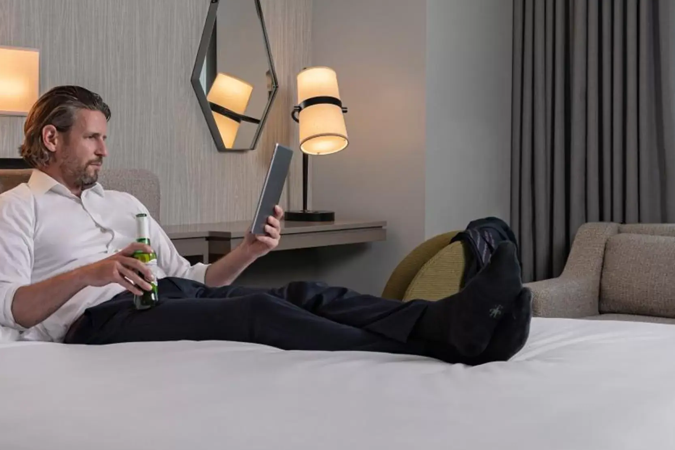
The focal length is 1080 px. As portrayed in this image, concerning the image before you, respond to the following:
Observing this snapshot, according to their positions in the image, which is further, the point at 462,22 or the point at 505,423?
the point at 462,22

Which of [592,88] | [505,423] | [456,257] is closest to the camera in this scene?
[505,423]

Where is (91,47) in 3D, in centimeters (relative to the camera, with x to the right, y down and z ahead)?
(-89, -65, 389)

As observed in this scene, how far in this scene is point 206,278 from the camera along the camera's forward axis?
313 centimetres

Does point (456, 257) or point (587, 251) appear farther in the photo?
point (587, 251)

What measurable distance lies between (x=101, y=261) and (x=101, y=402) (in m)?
0.88

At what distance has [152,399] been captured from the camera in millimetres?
1725

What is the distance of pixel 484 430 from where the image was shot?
1490 millimetres

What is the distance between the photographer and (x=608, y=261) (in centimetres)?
473

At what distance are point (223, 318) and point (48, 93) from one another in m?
1.00

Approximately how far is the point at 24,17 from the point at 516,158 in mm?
2652

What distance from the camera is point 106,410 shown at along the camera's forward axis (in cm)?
165

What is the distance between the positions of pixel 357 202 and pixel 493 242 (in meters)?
1.67

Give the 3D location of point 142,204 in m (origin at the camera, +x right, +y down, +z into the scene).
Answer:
(-0.62, -0.07, 3.42)

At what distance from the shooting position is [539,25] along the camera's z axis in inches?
207

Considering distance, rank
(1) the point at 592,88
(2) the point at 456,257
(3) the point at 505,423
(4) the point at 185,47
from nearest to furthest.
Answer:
(3) the point at 505,423, (2) the point at 456,257, (4) the point at 185,47, (1) the point at 592,88

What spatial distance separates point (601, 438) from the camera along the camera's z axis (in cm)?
150

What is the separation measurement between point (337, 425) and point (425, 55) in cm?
339

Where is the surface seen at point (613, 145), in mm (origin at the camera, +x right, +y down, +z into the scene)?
(1301, -375, 5110)

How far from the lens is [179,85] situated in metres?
4.27

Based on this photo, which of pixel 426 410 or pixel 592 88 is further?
pixel 592 88

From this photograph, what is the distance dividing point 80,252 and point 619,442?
70.8 inches

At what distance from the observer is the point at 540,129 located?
528cm
